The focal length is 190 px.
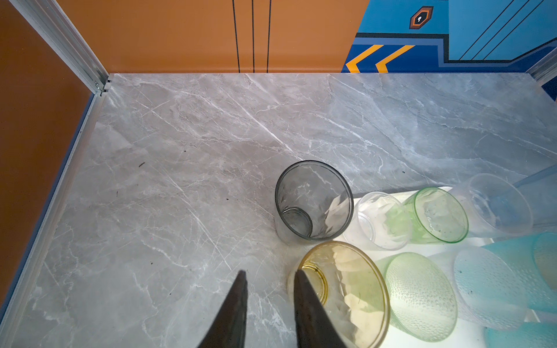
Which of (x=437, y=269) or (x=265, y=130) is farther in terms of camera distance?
(x=265, y=130)

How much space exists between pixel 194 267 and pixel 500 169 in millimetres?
618

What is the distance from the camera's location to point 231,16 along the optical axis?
1.322 ft

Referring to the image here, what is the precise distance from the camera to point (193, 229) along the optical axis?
1.045 ft

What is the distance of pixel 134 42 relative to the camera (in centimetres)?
42.8

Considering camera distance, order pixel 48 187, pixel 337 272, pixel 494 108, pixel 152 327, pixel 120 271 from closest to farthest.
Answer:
pixel 337 272, pixel 152 327, pixel 120 271, pixel 48 187, pixel 494 108

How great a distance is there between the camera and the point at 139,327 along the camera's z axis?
0.261 metres

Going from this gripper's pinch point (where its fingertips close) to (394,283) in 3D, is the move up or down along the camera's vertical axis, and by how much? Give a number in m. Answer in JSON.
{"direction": "down", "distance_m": 0.062}

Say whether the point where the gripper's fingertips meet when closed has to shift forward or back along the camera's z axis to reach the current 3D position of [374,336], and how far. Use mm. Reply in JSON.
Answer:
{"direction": "forward", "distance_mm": 66}

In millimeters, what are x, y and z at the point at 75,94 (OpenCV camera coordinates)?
(-426, -154, 424)

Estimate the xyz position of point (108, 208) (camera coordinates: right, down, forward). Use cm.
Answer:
(-27.1, 6.0, 32.5)

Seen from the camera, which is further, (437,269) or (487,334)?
(487,334)

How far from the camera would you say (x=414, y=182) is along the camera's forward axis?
380 mm

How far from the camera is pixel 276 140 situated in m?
0.404

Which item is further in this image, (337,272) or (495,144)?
(495,144)

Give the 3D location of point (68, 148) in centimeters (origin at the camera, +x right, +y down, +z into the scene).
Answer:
(-40.4, -4.0, 38.8)

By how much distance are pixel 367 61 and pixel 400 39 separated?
0.077 meters

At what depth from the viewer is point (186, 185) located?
350 mm

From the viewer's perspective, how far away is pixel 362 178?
1.239ft

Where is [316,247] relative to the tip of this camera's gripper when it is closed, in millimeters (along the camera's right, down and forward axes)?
(43, 17, 90)

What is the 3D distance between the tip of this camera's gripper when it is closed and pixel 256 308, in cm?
22.8

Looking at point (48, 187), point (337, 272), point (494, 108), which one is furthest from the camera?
point (494, 108)

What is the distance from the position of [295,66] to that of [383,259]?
1.494 ft

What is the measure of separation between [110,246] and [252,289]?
22.7cm

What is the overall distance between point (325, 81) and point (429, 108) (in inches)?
10.10

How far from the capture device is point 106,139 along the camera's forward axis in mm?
380

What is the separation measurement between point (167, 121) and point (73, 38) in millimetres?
248
